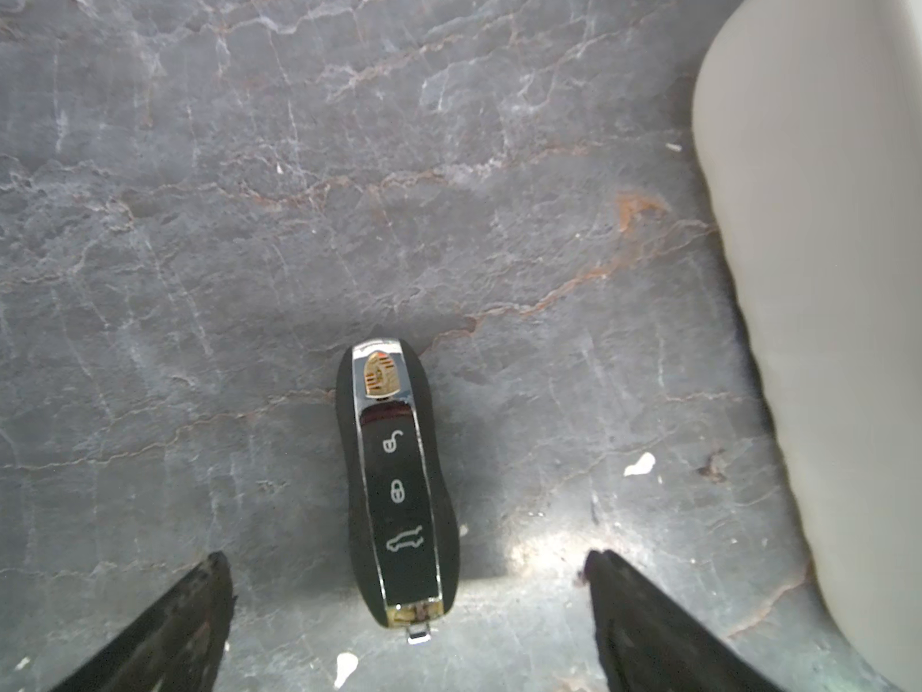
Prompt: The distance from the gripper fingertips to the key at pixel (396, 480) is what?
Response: 0.021 m in a straight line.

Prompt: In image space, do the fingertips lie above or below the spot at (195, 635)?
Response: The fingertips appear above the spot at (195, 635) in the picture.

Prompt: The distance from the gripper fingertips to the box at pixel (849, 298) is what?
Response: 0.126 m in a straight line.

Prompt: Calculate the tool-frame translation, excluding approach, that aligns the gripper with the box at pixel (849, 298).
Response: Move 0.109 m right and 0.055 m up.

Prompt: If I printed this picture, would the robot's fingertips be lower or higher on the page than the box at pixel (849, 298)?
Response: In the picture, the robot's fingertips appear lower than the box at pixel (849, 298).

